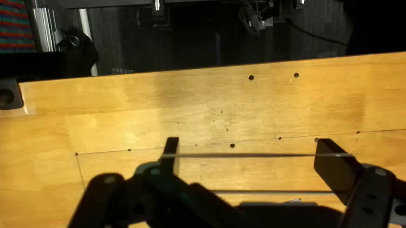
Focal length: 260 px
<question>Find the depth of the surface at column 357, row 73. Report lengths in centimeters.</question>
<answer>45</answer>
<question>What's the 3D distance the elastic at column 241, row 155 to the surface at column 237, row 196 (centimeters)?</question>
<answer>9</answer>
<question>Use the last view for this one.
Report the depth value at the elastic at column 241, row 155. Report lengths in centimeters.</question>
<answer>50</answer>
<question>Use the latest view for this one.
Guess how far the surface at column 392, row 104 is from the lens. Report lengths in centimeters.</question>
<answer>47</answer>
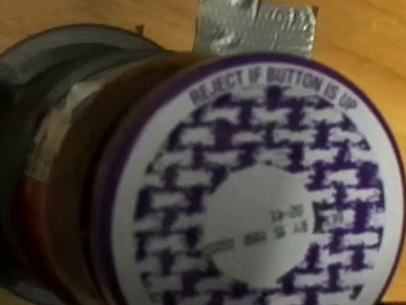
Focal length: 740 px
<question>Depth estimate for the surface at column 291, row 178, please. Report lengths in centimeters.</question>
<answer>15</answer>
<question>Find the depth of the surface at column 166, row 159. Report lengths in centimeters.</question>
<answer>14</answer>
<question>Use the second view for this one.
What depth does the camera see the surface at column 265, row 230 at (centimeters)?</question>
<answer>15</answer>
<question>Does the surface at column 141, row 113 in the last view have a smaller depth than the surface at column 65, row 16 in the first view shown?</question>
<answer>yes</answer>
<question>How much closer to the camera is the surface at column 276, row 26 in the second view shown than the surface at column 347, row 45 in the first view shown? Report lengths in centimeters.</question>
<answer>80</answer>
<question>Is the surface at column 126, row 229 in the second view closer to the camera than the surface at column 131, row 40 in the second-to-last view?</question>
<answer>yes</answer>
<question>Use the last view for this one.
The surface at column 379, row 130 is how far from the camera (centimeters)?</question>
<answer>16</answer>
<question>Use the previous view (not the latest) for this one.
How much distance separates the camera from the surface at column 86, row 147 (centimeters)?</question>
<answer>50</answer>
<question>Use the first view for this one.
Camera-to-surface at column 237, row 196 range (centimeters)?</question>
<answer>52</answer>
